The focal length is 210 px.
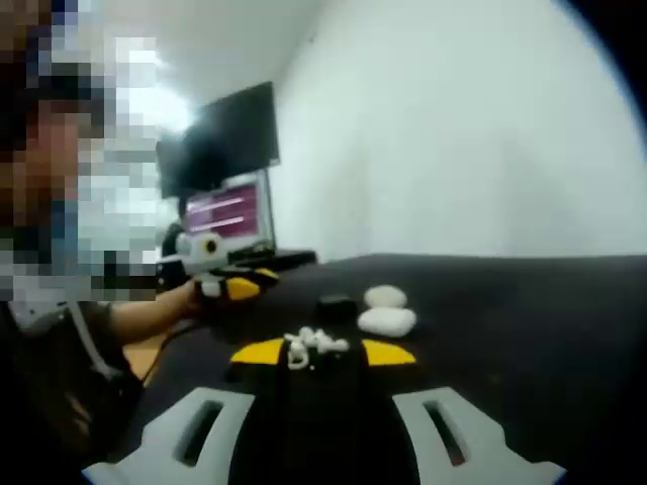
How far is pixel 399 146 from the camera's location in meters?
0.657

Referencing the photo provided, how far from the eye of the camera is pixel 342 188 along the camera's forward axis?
1003 millimetres

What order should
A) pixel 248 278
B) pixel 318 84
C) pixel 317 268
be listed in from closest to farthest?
pixel 248 278 < pixel 317 268 < pixel 318 84

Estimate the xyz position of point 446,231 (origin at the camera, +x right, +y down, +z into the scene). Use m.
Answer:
(0.367, -0.038, 0.566)

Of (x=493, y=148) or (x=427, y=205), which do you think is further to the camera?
(x=427, y=205)

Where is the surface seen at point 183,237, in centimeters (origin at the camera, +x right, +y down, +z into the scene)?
(-24.2, -1.2, 31.5)

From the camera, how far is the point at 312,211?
4.297 ft

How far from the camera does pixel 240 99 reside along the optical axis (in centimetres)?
64.1

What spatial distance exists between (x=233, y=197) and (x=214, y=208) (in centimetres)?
9.1

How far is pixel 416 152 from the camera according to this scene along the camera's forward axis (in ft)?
1.982

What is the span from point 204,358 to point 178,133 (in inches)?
38.07

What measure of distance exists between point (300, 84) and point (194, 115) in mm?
856

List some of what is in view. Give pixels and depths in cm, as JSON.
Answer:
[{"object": "earphones", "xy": [321, 342], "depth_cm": 18.1}, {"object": "monitor", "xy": [233, 212], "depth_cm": 74.8}, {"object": "small dark case", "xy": [334, 301], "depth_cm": 27.2}]

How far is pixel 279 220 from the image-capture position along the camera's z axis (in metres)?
1.929

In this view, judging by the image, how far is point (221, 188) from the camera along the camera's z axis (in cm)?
77.3

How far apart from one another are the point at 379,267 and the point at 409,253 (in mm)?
219

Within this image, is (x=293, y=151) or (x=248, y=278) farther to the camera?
(x=293, y=151)

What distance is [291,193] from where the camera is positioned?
1568 mm
